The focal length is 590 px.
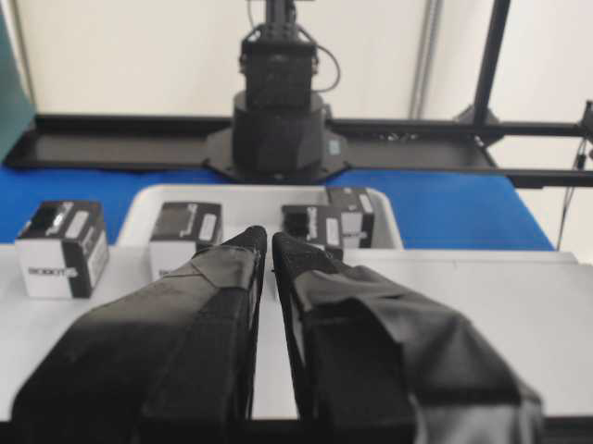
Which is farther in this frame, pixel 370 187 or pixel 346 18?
pixel 346 18

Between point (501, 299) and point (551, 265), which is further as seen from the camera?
point (551, 265)

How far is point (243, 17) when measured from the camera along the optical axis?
4.925 feet

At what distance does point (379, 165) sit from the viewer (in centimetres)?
82.3

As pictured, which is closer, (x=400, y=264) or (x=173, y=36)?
(x=400, y=264)

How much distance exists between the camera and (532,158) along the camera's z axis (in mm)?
1763

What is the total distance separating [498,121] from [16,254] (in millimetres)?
760

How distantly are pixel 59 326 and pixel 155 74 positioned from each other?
1.266 m

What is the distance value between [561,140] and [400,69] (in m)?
0.562

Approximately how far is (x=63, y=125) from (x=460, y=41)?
1.043 meters

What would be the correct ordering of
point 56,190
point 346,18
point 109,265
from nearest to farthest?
point 109,265, point 56,190, point 346,18

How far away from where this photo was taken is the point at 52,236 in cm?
42.1

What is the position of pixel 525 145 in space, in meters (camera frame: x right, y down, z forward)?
(0.711, -0.216, 1.742)

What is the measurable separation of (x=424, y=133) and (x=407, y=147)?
0.066m

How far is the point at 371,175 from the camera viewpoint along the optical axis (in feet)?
2.597

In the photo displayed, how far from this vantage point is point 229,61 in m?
1.561

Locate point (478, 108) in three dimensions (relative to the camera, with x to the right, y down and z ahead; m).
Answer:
(0.303, -0.173, 0.926)

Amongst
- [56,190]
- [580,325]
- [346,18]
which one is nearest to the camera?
[580,325]

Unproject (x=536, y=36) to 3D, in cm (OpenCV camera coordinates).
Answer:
(66.0, -47.9, 154.2)

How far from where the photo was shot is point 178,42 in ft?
5.033

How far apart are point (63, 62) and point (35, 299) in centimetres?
128.4

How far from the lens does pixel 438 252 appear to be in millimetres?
510

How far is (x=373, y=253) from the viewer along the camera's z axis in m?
0.504
